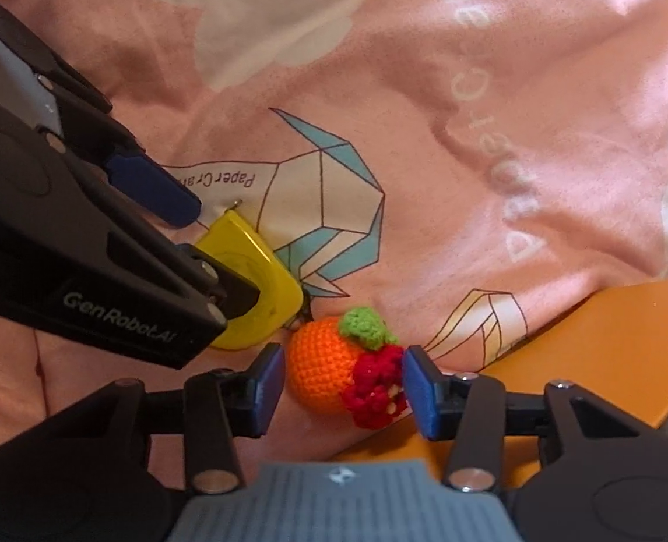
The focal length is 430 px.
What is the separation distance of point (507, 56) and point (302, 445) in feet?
0.70

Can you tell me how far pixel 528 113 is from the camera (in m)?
0.20

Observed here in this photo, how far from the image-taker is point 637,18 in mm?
193

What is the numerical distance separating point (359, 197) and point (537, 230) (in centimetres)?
9.2

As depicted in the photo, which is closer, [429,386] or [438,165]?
[429,386]

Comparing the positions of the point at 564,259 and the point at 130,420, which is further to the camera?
the point at 564,259

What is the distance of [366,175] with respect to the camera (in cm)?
19.0

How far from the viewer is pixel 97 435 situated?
0.232 ft

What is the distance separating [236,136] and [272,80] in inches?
1.18

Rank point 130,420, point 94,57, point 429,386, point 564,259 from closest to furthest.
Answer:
1. point 130,420
2. point 429,386
3. point 94,57
4. point 564,259

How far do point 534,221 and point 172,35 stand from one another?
0.19 meters

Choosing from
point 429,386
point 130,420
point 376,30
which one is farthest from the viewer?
point 376,30

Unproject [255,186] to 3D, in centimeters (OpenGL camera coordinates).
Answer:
(-3.4, 3.7, -18.7)

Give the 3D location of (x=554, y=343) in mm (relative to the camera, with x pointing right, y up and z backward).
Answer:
(102, -34, -183)

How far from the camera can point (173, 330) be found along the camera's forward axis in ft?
0.31

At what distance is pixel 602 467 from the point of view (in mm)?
54

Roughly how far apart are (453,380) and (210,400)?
0.06 metres

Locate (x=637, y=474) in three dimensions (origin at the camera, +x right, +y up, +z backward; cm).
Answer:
(4.7, -3.2, -5.0)

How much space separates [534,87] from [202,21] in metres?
0.17

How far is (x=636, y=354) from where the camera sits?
12.3 centimetres

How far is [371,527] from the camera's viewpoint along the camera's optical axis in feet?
0.16

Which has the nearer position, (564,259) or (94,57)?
(94,57)

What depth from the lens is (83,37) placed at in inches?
5.80
